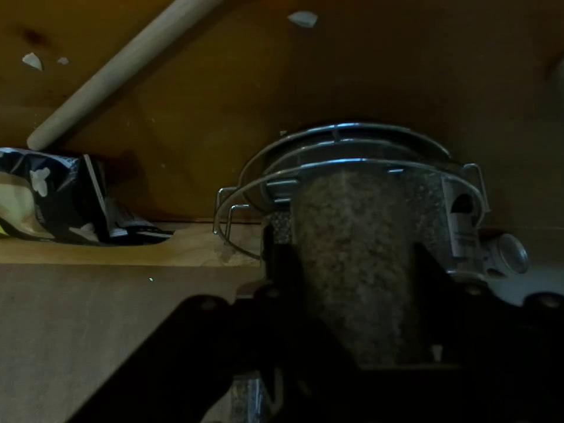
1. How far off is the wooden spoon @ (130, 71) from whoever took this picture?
Approximately 21.5 centimeters.
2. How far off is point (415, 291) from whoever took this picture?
Approximately 15.2 centimeters.
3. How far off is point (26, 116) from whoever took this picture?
Approximately 26.4 centimeters.
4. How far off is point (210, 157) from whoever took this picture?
Approximately 30.3 centimeters.
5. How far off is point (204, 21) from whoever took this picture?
Approximately 19.9 centimeters.
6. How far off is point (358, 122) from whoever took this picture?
Approximately 24.1 centimeters.
